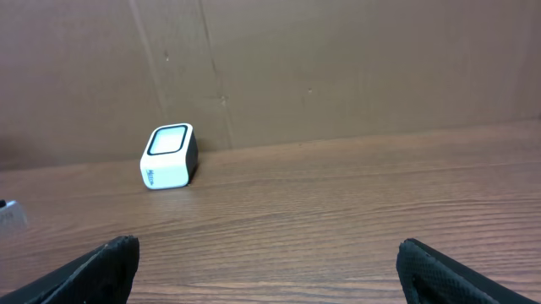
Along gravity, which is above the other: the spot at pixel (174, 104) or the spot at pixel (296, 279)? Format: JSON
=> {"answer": "spot at pixel (174, 104)"}
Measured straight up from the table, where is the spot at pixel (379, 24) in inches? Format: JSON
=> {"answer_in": 8.9}
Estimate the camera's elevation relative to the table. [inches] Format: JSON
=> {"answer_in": 10.1}
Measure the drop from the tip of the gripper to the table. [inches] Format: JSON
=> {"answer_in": 7.3}
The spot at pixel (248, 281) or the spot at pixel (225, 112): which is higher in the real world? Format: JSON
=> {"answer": "spot at pixel (225, 112)"}
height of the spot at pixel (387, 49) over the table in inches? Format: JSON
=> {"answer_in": 7.0}
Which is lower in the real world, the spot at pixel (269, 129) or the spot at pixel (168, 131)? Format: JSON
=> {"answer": "spot at pixel (269, 129)"}
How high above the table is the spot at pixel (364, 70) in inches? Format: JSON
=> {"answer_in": 5.6}
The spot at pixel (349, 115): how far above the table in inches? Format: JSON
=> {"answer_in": 2.1}
